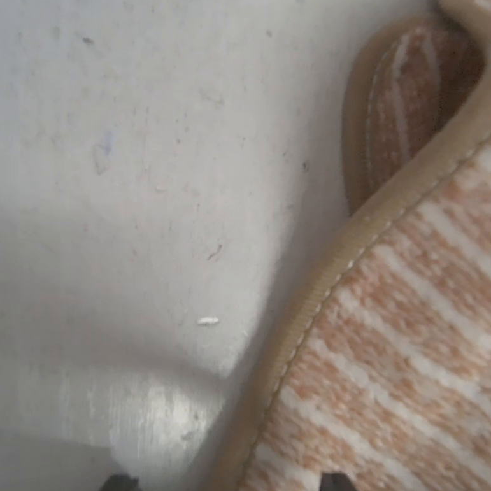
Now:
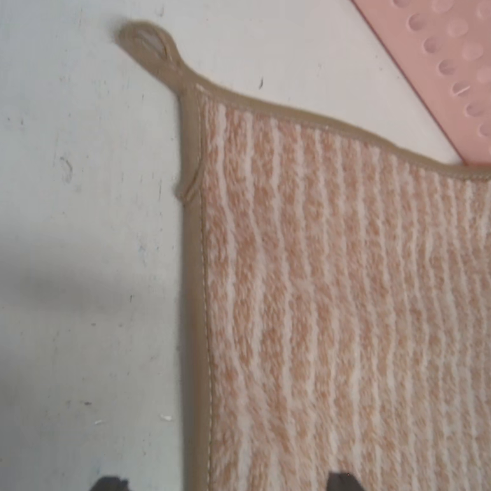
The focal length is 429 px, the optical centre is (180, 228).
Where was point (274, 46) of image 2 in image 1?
out of view
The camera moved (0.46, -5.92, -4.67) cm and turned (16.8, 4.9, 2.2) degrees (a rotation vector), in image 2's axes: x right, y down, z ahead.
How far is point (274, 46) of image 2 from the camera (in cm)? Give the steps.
In image 1: out of view, so can't triangulate
Depth: about 21.3 cm
